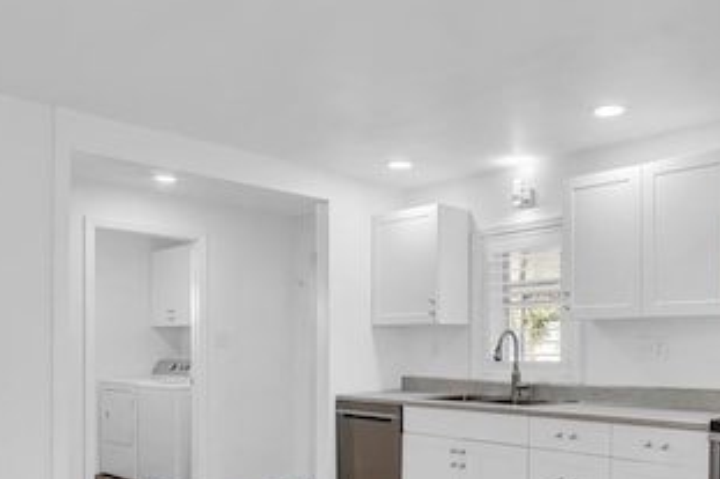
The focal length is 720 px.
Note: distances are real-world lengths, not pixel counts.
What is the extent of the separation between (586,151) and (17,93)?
2.96 metres

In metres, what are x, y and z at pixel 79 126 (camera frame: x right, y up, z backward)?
(-1.36, 0.53, -3.86)

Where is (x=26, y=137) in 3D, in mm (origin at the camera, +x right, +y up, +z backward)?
(-1549, 452, -3703)

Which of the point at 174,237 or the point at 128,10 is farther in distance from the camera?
the point at 174,237

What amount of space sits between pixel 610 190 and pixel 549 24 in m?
1.30

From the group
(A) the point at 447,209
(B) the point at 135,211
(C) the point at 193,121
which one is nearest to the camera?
(C) the point at 193,121

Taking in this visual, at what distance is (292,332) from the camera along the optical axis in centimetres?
638

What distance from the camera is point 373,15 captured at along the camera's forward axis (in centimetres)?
267

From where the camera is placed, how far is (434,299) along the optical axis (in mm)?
4558

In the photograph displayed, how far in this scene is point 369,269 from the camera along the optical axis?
508cm

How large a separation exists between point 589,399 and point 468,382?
94 centimetres

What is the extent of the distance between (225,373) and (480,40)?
3.89m

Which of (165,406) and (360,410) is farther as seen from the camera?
(165,406)

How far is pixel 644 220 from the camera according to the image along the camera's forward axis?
3497 millimetres

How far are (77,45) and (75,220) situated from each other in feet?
8.34

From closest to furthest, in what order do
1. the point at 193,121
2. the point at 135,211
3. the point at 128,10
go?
the point at 128,10 < the point at 193,121 < the point at 135,211

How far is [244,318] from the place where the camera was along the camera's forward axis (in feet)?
20.0

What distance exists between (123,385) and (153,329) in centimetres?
101

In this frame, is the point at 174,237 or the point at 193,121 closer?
the point at 193,121

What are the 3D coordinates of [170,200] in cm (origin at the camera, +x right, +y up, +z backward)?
(-142, 27, -579)

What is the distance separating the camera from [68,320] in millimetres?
3699

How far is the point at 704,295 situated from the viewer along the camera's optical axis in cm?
322

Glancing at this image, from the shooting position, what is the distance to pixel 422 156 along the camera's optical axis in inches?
174
